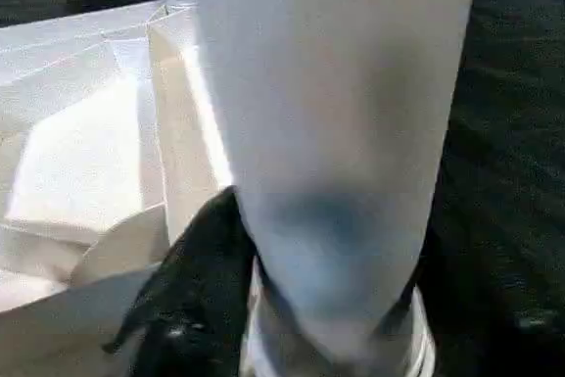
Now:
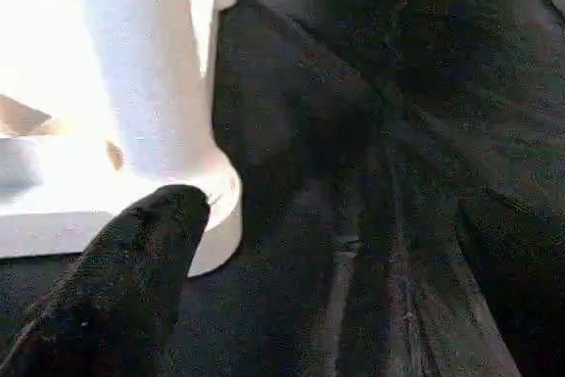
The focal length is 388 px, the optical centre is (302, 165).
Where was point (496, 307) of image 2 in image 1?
on the gripper
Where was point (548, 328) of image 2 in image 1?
on the gripper
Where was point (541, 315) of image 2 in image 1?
on the gripper
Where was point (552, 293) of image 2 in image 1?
on the gripper
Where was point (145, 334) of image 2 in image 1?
on the gripper
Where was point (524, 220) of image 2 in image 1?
on the gripper
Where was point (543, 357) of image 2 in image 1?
on the gripper
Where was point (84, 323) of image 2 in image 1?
on the gripper
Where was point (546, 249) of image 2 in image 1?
on the gripper
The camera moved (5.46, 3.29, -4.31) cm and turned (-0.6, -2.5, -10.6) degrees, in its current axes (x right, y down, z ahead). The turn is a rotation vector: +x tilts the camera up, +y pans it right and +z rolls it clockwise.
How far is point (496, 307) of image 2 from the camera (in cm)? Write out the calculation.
In image 1: it moves with the camera, so can't triangulate
Depth by eye ≈ 7.7 cm
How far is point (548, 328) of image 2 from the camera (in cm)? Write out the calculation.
In image 1: it moves with the camera, so can't triangulate
Depth by eye ≈ 6.5 cm
